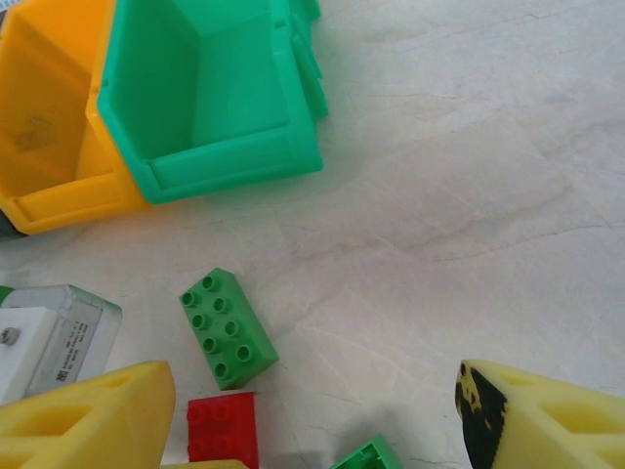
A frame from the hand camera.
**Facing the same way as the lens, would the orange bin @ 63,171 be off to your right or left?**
left

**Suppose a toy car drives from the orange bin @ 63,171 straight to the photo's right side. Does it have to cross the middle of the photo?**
yes

